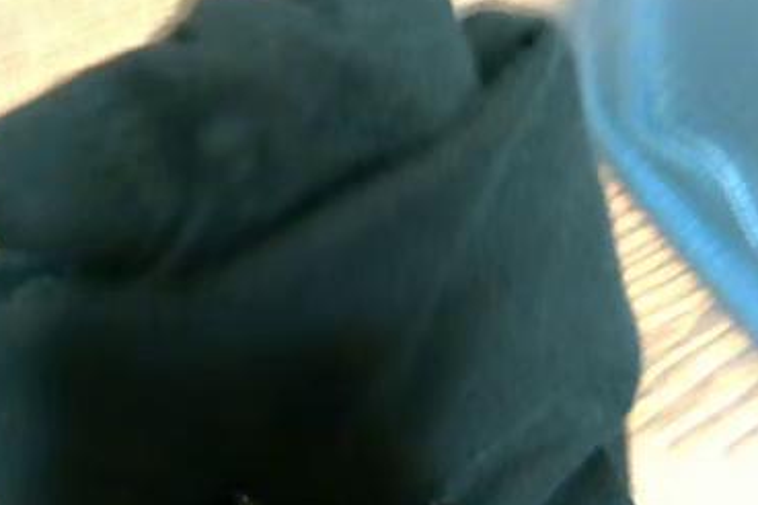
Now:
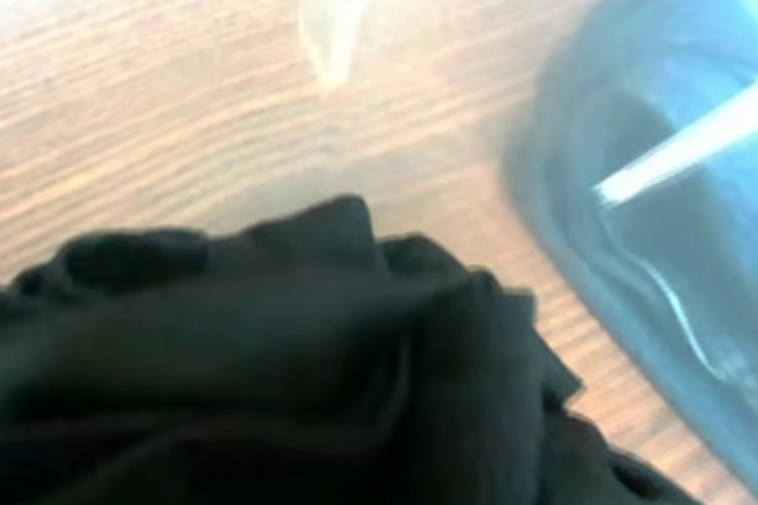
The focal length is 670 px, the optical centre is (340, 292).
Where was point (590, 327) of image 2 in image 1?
[638, 219]
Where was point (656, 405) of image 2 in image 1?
[701, 302]
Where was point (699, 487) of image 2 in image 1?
[744, 389]
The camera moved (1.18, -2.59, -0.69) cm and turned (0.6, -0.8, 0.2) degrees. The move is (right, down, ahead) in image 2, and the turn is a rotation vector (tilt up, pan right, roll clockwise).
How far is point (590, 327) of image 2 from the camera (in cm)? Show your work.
Same point in image 1: (638, 219)
Lens distortion: small
Corrected for the turn = (638, 219) rotated by (-0.6, 0.8, -0.2) degrees = (649, 225)
Parallax in y = 225 − 327 = -102 px
Pixels from centre = 225 − 292 = -67 px
Depth = (focal length × move down − pixels from centre × move ahead) / parallax = (670 × (-2.59) − (-67) × (-0.69)) / (-102) = (-1735.3 − 46.23) / (-102) = -1781.53 / (-102) = 17.5 cm
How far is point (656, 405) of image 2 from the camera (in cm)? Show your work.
Same point in image 1: (701, 302)
Lens distortion: small
Corrected for the turn = (701, 302) rotated by (-0.6, 0.8, -0.2) degrees = (713, 308)
Parallax in y = 308 − 405 = -97 px
Pixels from centre = 308 − 292 = 16 px
Depth = (focal length × move down − pixels from centre × move ahead) / parallax = (670 × (-2.59) − 16 × (-0.69)) / (-97) = (-1735.3 − (-11.04)) / (-97) = -1724.26 / (-97) = 17.8 cm
